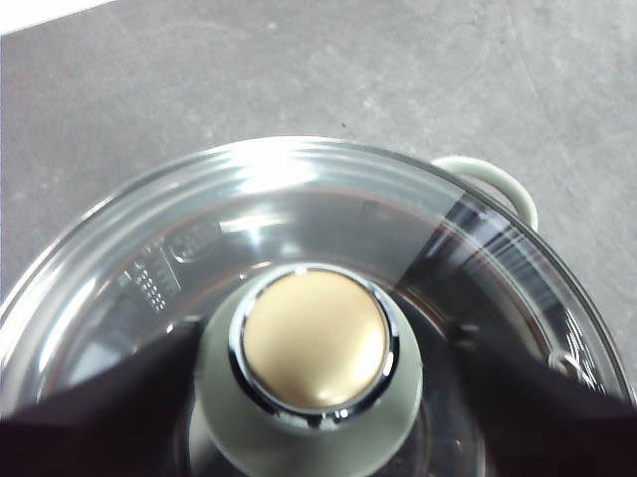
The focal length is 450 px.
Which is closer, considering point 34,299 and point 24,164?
point 34,299

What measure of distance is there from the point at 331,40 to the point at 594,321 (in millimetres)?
397

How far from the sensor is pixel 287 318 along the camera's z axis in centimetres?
12.7

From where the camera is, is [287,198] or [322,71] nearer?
[287,198]

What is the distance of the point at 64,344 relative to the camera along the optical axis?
0.190 meters

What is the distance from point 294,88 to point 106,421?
40.1 cm

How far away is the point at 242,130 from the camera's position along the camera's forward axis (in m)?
0.410

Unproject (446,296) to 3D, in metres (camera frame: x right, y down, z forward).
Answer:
(0.061, 0.029, 0.230)

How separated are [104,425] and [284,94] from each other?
15.52 inches

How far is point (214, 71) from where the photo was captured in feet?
1.463

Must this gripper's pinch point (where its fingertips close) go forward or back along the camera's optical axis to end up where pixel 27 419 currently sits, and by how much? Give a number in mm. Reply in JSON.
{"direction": "back", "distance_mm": 58}

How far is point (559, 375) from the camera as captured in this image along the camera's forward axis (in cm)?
9.5

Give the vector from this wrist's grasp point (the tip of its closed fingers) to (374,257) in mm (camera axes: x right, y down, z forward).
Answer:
(26, -17, 108)

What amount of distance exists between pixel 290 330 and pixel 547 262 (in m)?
0.136

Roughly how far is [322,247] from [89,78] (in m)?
0.348

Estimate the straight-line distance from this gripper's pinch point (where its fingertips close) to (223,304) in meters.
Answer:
0.035

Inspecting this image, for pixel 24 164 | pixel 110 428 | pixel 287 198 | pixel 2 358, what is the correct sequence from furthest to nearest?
1. pixel 24 164
2. pixel 287 198
3. pixel 2 358
4. pixel 110 428

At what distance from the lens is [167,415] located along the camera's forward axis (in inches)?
4.20

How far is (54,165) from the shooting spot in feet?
1.280

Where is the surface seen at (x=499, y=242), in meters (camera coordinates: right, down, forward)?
(0.082, 0.002, 0.214)

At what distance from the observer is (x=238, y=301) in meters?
0.134

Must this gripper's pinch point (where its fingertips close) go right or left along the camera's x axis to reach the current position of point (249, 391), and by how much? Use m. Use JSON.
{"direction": "left", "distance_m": 0.020}

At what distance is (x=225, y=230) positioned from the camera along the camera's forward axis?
22.5cm

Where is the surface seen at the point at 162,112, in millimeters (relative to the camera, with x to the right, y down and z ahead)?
(-149, -116, 415)

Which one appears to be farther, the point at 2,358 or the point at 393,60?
the point at 393,60

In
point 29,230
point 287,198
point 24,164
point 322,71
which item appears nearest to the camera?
point 287,198

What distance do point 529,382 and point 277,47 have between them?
17.82 inches
